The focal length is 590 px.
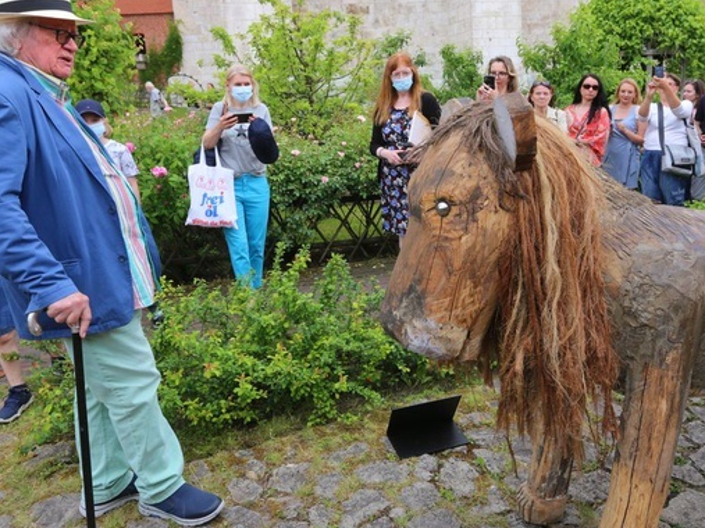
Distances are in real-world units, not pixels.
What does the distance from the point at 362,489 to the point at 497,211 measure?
1745mm

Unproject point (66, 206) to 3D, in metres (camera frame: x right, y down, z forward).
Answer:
(-1.02, -0.21, 2.25)

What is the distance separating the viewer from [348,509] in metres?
2.71

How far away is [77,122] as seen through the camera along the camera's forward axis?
245 centimetres

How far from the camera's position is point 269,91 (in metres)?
10.2

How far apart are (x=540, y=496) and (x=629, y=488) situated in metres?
0.64

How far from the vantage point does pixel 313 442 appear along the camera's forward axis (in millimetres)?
3254

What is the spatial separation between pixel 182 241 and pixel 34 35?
4136mm

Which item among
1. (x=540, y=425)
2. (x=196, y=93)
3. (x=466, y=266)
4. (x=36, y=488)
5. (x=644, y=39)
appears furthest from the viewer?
(x=644, y=39)

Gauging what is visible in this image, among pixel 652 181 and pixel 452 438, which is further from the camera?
pixel 652 181

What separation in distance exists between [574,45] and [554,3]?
36.1ft

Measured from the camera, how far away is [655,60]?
47.0ft

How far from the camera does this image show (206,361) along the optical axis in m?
3.41

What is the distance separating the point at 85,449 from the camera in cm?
233

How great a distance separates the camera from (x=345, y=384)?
3.42m

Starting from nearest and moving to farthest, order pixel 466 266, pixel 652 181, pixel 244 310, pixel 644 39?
pixel 466 266 → pixel 244 310 → pixel 652 181 → pixel 644 39

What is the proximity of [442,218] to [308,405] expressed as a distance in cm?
220

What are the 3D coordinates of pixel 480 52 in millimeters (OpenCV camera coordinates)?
(4147, -6883, 18461)

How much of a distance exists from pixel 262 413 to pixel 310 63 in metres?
7.98

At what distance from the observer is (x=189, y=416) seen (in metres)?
3.29

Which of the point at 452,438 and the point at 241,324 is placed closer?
the point at 452,438

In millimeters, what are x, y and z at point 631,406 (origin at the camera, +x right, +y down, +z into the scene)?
(904, 462, 1848)
